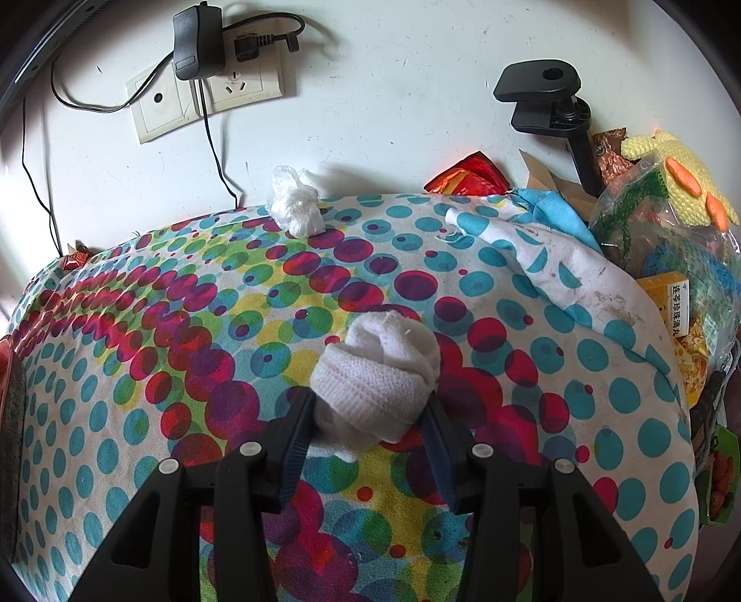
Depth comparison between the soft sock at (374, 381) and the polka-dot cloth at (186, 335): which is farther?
The polka-dot cloth sits farther back.
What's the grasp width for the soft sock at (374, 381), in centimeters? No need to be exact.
About 4 cm.
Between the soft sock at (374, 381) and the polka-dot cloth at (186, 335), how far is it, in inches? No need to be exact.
It's about 6 in.
